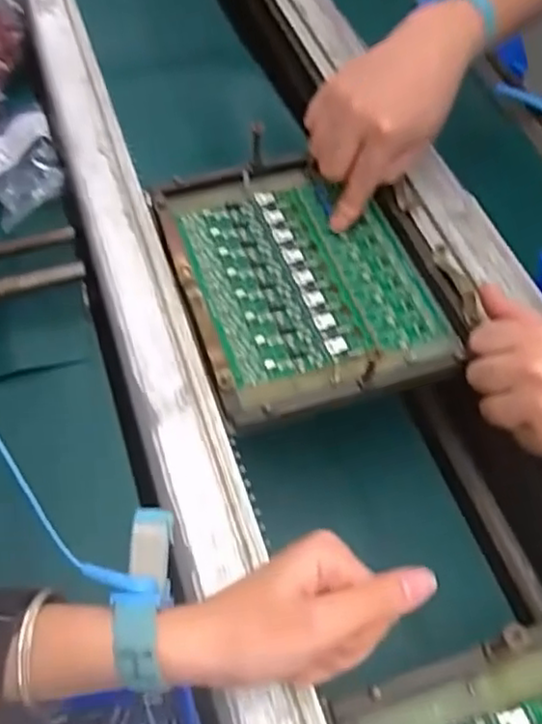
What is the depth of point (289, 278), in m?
0.48
